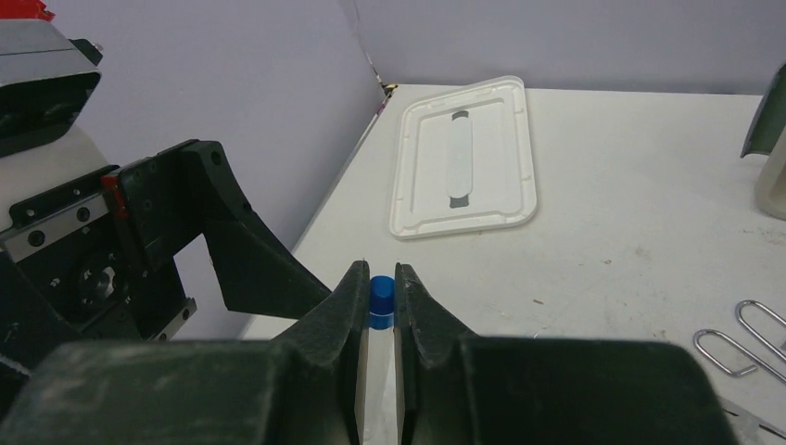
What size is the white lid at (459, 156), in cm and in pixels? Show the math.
Real size ≈ 21.6 cm
Endpoints: (397, 164), (530, 148)
Size in pixels = √((530 - 397)² + (164 - 148)²) = 134 px
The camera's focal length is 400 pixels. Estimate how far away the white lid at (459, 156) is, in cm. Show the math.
Distance from the camera = focal length × real size / size in pixels = 400 × 21.6 / 134 = 64.5 cm
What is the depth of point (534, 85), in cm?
67.8
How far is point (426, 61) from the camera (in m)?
0.74
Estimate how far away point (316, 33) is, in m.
0.69
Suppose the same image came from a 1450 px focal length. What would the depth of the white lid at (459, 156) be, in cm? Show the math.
Distance from the camera = focal length × real size / size in pixels = 1450 × 21.6 / 134 = 233.7 cm
